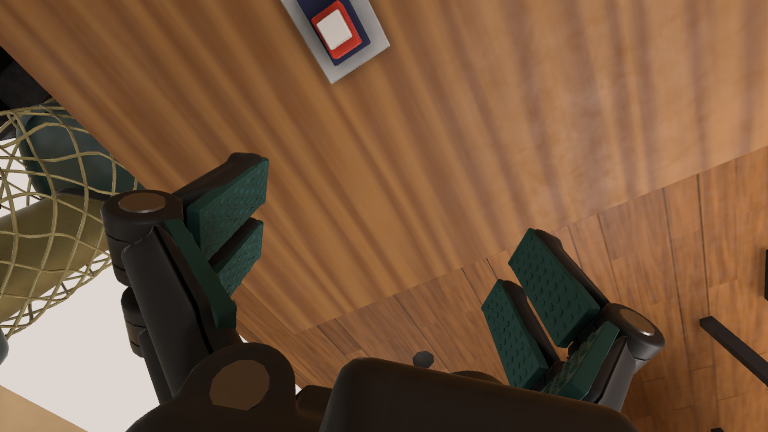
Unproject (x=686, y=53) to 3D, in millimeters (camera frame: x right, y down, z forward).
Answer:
(374, -201, 366)

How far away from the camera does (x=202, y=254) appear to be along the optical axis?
0.215 feet

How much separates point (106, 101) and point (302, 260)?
0.365m

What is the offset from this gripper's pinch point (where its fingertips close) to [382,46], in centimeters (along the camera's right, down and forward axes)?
(-0.4, -22.2, 23.1)

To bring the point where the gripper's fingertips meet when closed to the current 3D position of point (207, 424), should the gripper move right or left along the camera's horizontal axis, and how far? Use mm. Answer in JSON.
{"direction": "left", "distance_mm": 24}

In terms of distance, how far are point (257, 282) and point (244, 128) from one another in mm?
295

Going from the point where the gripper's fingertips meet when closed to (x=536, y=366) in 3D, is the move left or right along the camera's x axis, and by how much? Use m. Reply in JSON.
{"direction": "right", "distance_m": 0.052}

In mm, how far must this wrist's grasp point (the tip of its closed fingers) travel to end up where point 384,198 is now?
342

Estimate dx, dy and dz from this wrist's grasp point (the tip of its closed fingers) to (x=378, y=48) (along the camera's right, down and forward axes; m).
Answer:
(-0.009, -0.220, 0.232)

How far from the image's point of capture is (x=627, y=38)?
0.360 m

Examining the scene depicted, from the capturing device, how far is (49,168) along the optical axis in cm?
107.1

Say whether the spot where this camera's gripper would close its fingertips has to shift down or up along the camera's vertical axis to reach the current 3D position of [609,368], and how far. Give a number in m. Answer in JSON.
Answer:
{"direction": "down", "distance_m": 0.024}

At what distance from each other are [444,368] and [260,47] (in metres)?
1.999

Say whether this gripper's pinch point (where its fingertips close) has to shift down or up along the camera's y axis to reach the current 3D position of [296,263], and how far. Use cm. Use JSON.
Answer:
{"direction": "down", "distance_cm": 7.6}

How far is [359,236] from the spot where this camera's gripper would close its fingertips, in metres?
0.380

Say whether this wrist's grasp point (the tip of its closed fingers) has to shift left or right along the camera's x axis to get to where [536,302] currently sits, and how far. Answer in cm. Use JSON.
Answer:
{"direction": "right", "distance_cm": 5.6}

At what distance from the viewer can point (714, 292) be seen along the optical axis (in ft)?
4.984

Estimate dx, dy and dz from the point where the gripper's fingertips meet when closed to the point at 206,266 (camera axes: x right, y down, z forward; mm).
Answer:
(-40, -1, -73)

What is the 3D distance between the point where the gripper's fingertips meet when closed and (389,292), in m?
0.457

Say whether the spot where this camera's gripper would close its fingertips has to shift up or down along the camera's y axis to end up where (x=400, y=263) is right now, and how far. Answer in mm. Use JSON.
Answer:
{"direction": "down", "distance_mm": 74}
